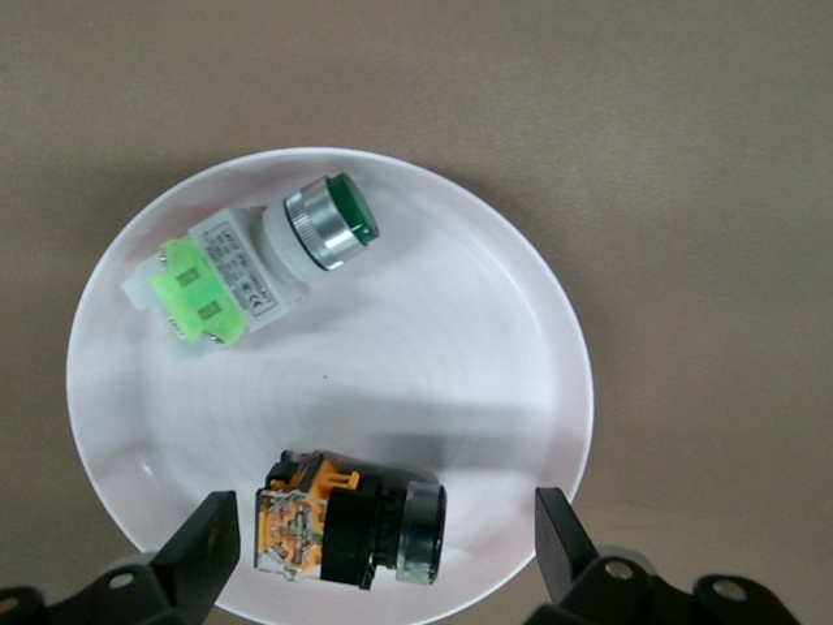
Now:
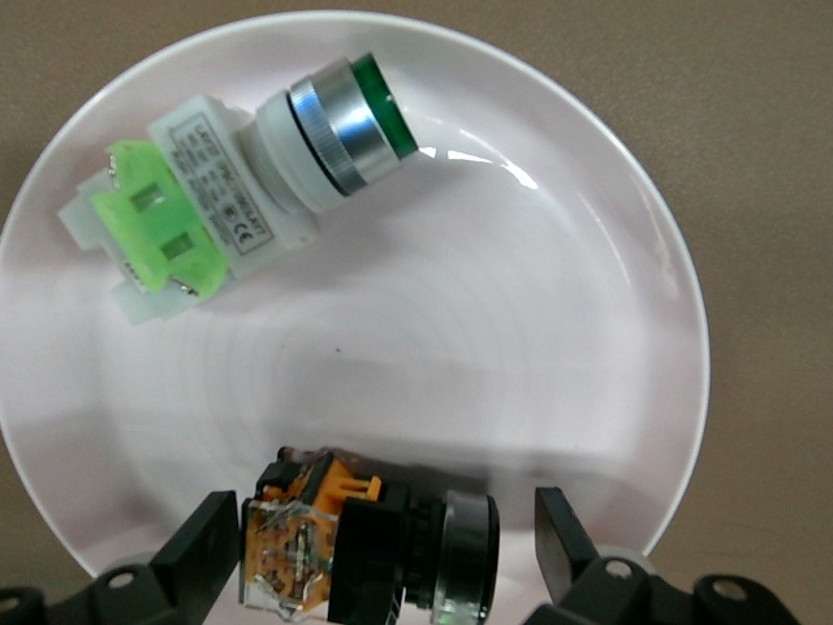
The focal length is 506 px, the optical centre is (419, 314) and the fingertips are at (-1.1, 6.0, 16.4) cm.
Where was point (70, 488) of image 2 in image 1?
[124, 485]
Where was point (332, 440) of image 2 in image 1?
[322, 444]
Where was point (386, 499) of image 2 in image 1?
[362, 488]
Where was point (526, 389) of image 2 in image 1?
[466, 400]
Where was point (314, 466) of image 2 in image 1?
[308, 465]
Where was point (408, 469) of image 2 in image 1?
[380, 463]
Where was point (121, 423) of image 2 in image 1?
[162, 433]
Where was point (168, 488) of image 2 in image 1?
[195, 483]
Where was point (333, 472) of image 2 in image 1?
[323, 468]
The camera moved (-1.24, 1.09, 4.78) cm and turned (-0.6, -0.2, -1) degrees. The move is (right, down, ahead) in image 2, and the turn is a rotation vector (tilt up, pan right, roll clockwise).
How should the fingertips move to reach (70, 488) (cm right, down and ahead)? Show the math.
Match in image 1: (124, 485)
Lens distortion: small
Without the rotation = (124, 485) rotated by (0.6, 0.2, 1) degrees = (124, 474)
Parallax in x = 124 - 70 = 54 px
Pixels from centre = 124 - 419 = -295 px
Depth = (focal length · move right - pixels from centre · move ahead) / parallax = (506 · (-1.24) - (-295) · 4.78) / 54 = (-627.44 - (-1410.1)) / 54 = 782.66 / 54 = 14.5 cm
Right of the camera ≈ -10.1 cm
Down from the camera ≈ 5.1 cm
From the fingertips = (right, down, depth) - fingertips = (-10.1, 5.1, 14.5) - (-1.1, 6.0, 16.4) = (-9.0, -0.9, -1.9) cm
Is that point where the fingertips would close? no
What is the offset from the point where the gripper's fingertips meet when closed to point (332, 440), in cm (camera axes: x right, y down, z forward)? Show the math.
Match in image 1: (322, 444)
Lens distortion: small
Without the rotation = (322, 444) rotated by (0.6, 0.2, 1) degrees = (322, 437)
Parallax in x = 322 - 332 = -10 px
Pixels from centre = 322 - 419 = -97 px
Depth = (focal length · move right - pixels from centre · move ahead) / parallax = (506 · (-1.24) - (-97) · 4.78) / (-10) = (-627.44 - (-463.66)) / (-10) = -163.78 / (-10) = 16.4 cm
Right of the camera = (x - centre x) · depth / focal length = (332 - 419) · 16.4 / 506 = -2.8 cm
Down from the camera = (y - centre y) · depth / focal length = (440 - 314) · 16.4 / 506 = 4.1 cm
From the fingertips = (right, down, depth) - fingertips = (-2.8, 4.1, 16.4) - (-1.1, 6.0, 16.4) = (-1.7, -1.9, 0.0) cm
Is that point where the fingertips would close? no
